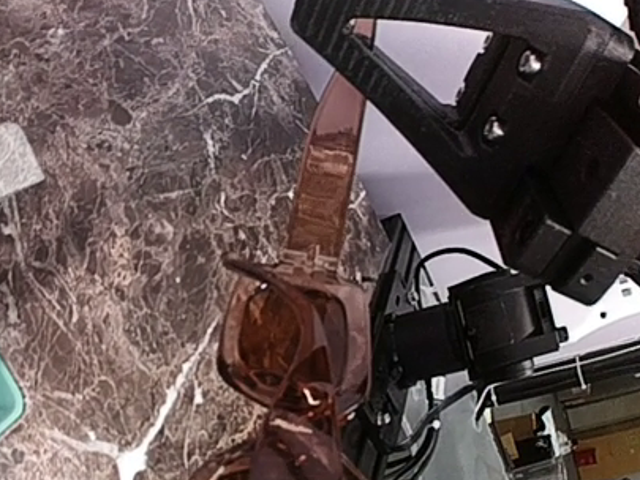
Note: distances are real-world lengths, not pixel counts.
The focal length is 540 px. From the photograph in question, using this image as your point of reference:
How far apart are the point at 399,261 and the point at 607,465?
4407 mm

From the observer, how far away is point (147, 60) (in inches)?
12.16

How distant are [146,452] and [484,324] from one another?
28.0 centimetres

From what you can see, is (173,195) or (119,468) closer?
(119,468)

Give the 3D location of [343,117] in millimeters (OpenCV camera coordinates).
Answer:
(7, -37, 162)

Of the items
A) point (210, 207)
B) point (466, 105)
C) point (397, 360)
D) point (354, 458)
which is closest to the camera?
point (466, 105)

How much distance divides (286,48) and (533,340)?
1.155ft

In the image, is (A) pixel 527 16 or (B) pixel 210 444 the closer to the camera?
(A) pixel 527 16

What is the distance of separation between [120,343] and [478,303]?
0.925 feet

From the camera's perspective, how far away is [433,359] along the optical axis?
1.447ft

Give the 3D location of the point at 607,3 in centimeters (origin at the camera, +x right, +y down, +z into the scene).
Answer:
(30.5, -25.3, 48.5)

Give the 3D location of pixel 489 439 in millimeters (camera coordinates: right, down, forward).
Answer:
(251, 284, 726)

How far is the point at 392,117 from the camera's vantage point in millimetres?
149

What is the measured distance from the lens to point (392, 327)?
46.5 cm

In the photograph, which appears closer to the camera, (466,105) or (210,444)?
(466,105)

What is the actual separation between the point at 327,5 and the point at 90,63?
17.9cm

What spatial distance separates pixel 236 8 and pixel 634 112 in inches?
15.63

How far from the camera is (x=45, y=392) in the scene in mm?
180

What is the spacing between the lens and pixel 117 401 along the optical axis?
21.1cm

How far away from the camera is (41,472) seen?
0.166 m

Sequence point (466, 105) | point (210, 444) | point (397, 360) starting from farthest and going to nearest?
point (397, 360)
point (210, 444)
point (466, 105)

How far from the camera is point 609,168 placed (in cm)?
11.5

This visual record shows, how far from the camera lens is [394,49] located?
0.553 m
